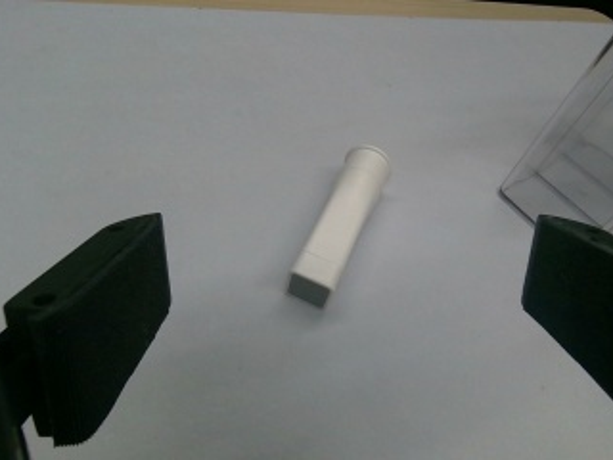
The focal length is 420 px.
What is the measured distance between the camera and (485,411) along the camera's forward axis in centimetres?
16.7

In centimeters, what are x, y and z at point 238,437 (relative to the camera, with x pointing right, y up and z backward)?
(-2.4, -7.3, -14.6)

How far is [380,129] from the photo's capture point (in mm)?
277

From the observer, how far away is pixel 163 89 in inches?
10.40

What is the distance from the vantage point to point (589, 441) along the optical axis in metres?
0.166

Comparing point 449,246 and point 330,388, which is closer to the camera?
point 330,388

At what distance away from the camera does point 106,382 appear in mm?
73

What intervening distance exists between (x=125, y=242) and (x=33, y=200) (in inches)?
5.74

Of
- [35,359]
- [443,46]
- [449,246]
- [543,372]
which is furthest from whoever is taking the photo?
[443,46]

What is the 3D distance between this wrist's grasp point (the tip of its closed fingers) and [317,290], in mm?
65

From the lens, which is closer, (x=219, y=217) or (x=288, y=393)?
(x=288, y=393)

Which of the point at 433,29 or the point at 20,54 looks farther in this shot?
the point at 433,29

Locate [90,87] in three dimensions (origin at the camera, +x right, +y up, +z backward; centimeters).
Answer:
(-12.9, 8.6, -25.3)

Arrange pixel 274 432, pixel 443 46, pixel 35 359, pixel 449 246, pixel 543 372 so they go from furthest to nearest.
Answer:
pixel 443 46 → pixel 449 246 → pixel 543 372 → pixel 274 432 → pixel 35 359

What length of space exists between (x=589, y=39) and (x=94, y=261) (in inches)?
22.41

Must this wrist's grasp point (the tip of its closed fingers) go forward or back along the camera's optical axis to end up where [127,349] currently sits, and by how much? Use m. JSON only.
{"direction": "back", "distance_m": 0.034}

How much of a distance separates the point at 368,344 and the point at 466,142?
17.5 cm

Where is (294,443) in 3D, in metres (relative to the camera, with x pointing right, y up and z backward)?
(-0.004, -0.076, -0.148)

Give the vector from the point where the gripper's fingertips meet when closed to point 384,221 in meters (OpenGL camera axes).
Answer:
(0.029, 0.012, -0.111)

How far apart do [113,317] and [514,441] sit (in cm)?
16.1

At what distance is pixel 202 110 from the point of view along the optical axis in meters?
0.257

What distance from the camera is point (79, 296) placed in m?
0.066

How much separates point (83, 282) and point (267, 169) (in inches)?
6.74

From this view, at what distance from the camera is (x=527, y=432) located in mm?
165

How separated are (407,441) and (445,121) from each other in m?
0.221

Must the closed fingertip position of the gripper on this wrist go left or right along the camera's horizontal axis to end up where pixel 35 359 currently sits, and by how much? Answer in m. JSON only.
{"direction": "left", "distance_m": 0.053}

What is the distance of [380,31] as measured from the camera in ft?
1.214
